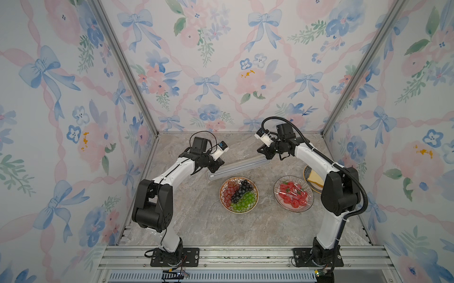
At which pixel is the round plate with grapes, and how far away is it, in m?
(237, 193), 0.901 m
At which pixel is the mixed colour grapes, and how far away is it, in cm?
(237, 193), 90.2 cm
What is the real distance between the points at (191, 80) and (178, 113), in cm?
25.7
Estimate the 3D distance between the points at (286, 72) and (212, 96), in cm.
43.3
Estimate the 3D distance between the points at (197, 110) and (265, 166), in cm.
55.4
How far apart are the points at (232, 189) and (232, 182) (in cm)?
4.4
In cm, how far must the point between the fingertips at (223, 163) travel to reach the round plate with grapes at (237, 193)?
16.9
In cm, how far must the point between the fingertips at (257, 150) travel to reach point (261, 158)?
6.0
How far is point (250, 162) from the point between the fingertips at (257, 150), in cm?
8.0
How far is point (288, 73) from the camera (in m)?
0.95
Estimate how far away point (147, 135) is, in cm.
117.1
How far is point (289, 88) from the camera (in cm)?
101.9
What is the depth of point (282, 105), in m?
1.11
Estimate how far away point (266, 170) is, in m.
1.05
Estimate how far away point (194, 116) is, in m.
1.17
